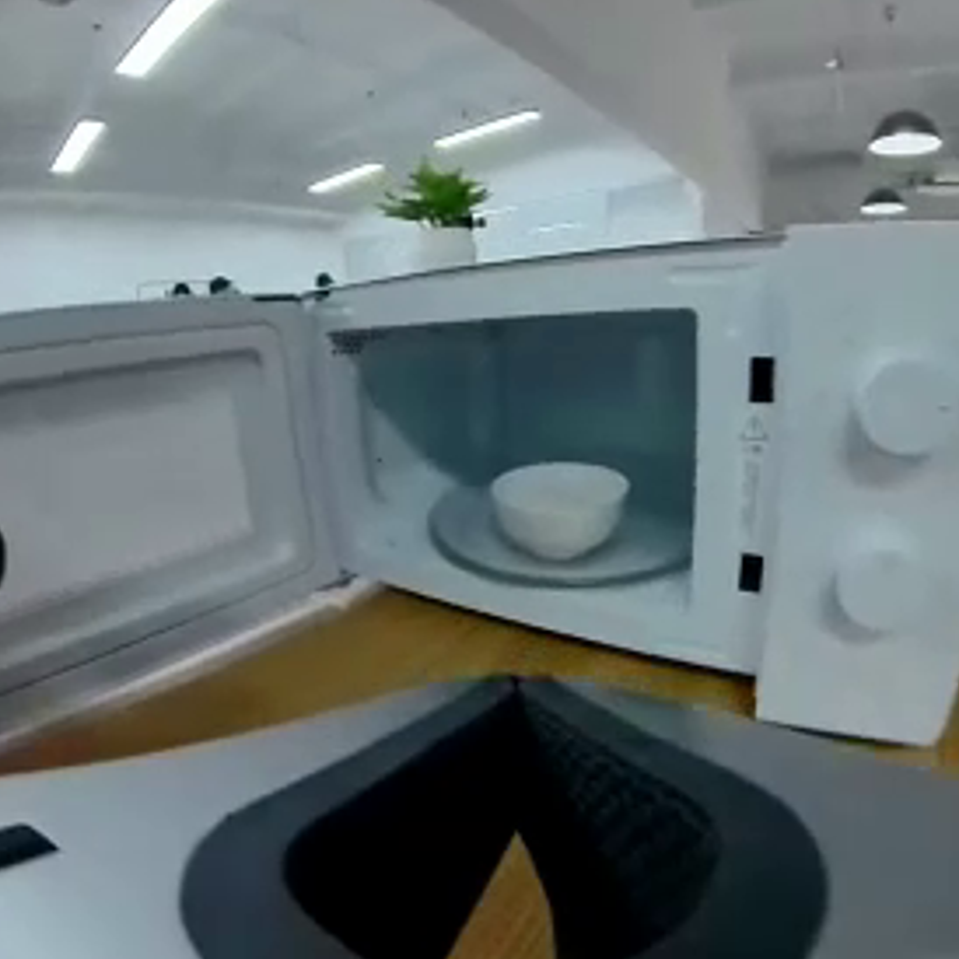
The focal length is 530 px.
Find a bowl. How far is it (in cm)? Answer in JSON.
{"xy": [558, 505], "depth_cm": 35.5}
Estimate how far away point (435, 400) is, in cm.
54.6
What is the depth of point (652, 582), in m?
0.330
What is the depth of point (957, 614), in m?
0.183
